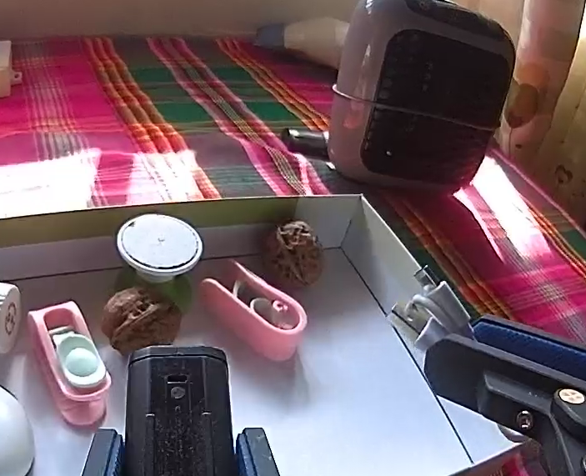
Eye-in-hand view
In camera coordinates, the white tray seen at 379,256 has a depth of 250 mm.
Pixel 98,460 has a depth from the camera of 92 mm.
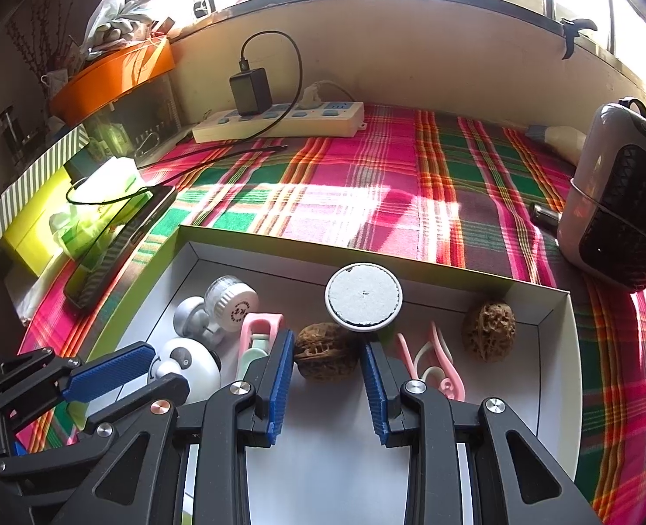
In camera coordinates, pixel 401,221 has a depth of 189 mm.
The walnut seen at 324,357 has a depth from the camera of 107 mm.
